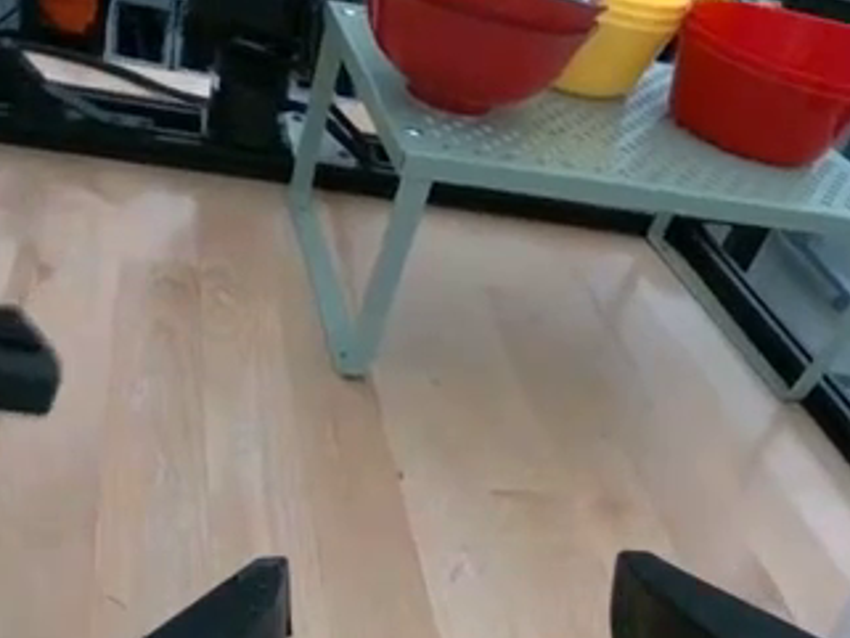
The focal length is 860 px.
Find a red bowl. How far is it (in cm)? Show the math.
Location: (477, 62)
Endpoints: (375, 28), (553, 81)
Span in the image = sqrt((553 - 375)^2 + (81 - 28)^2) = 186 px
True span ≈ 9.1 cm
Depth = focal length * true span / span in the image = 860 * 9.1 / 186 = 42.1 cm
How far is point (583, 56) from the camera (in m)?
0.482
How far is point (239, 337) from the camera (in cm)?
47.8
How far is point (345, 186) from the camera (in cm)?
63.8
